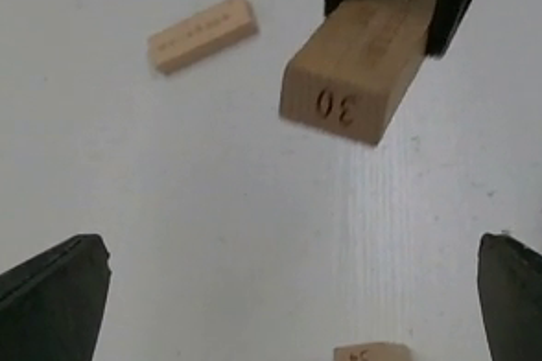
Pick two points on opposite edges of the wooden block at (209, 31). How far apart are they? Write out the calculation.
Actual span ≈ 7.7 cm
Opposite edges: (150, 60), (251, 11)
Apparent span = √((251 - 150)² + (60 - 11)²) = 112 px
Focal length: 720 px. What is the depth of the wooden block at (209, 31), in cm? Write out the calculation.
Distance from the camera = focal length × actual span / apparent span = 720 × 7.7 / 112 = 49.5 cm
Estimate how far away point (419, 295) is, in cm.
41.6
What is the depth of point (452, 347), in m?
0.40
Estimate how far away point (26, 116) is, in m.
0.53
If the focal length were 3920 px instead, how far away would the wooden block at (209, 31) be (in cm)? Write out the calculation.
Distance from the camera = focal length × actual span / apparent span = 3920 × 7.7 / 112 = 269.5 cm
